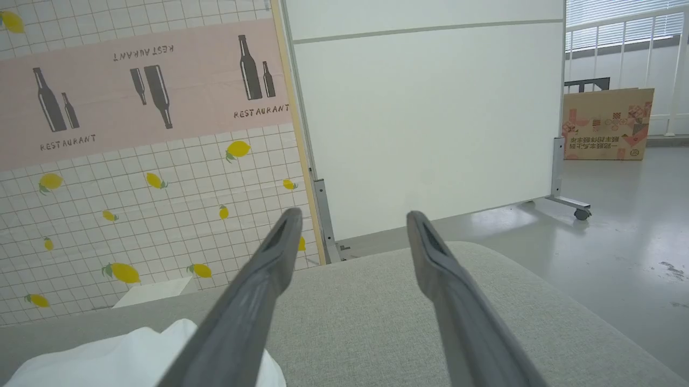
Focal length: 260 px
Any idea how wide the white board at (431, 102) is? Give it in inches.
30.1 inches.
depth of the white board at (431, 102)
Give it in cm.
105.6 centimetres.
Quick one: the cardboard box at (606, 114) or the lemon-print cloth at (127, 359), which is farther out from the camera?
The cardboard box.
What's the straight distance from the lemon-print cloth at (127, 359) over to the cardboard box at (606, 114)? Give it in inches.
102.7 inches.
